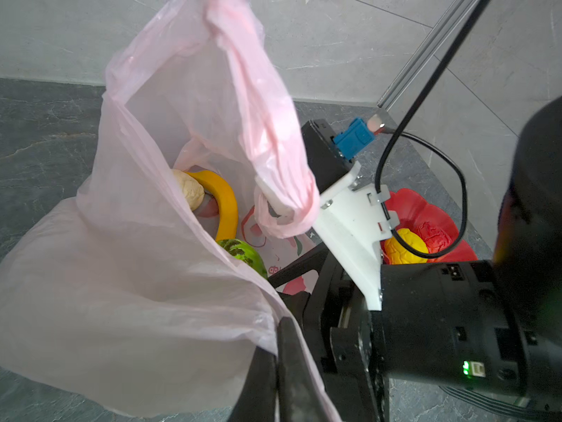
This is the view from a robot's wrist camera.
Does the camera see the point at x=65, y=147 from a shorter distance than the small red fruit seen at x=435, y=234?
Yes.
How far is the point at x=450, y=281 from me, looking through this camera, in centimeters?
11.6
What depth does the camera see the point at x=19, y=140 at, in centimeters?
32.5
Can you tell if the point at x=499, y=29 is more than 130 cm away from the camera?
No.
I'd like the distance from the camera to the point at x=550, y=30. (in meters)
0.515
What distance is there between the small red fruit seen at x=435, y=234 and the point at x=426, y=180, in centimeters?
26.4
